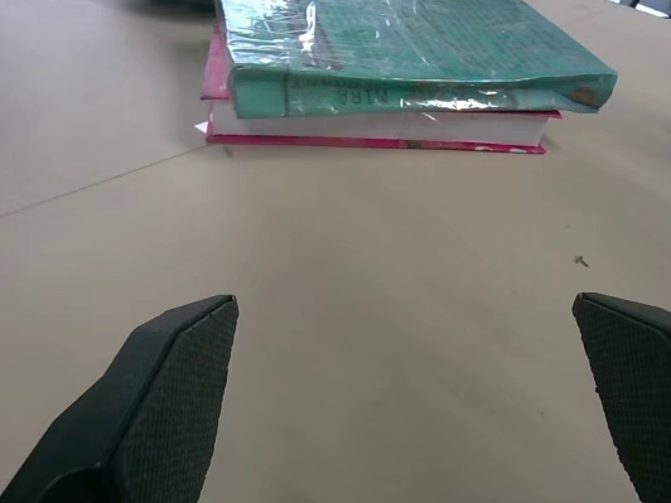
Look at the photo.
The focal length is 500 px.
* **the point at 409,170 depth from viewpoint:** 282 mm.
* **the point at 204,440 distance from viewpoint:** 82 mm.
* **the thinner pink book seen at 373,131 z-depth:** 292 mm.
